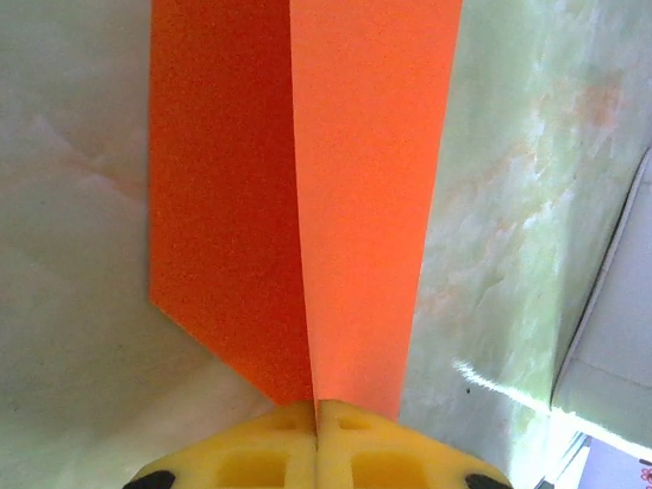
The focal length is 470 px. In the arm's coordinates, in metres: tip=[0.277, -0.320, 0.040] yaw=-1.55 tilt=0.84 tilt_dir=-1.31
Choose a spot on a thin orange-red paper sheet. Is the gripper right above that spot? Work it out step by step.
Thin orange-red paper sheet: at (328, 195)
Spot straight below the gripper: (235, 347)
Error right in the image ≈ 0.025 m
Error up in the image ≈ 0.034 m
Image right, in the arm's axes = (cos(yaw), sin(yaw)) = (cos(-1.55), sin(-1.55)) = (0.021, -1.000)
Image up, in the arm's axes = (-sin(yaw), cos(yaw)) = (1.000, 0.021)
Move = error right × image right + error up × image up = 0.025 × (0.021, -1.000) + 0.034 × (1.000, 0.021) = (0.035, -0.024) m
Goal = tip + move = (0.277, -0.320) + (0.035, -0.024) = (0.312, -0.344) m
Distance to move = √(0.035² + (-0.024)²) = 0.042 m
Lined up (within 0.02 m)? 0.042 ≥ 0.02, so no
